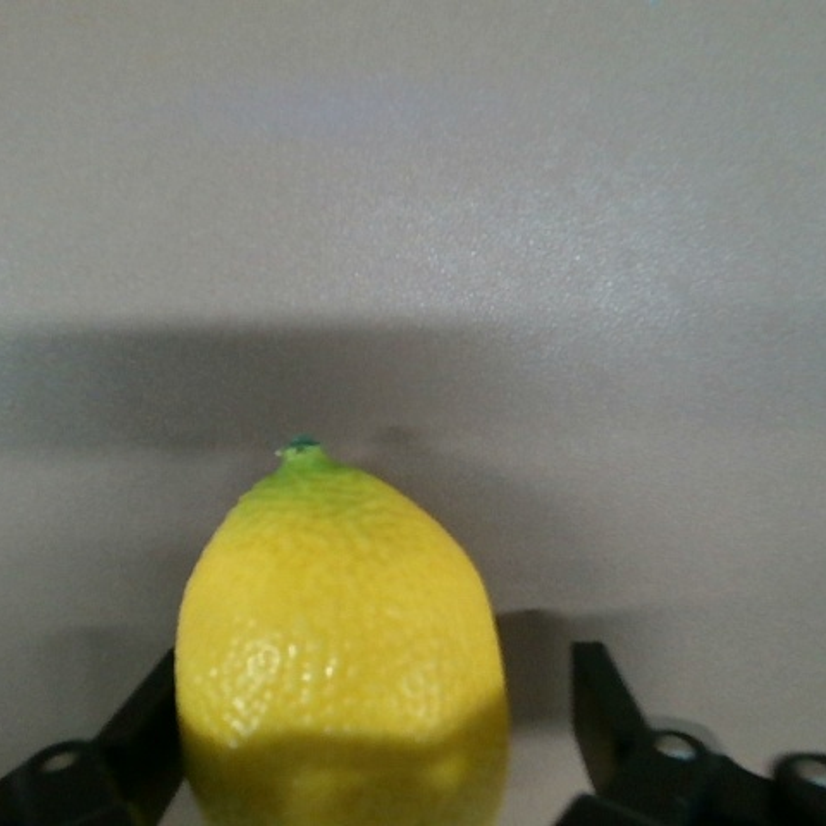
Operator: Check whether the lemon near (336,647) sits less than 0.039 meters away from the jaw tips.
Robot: No
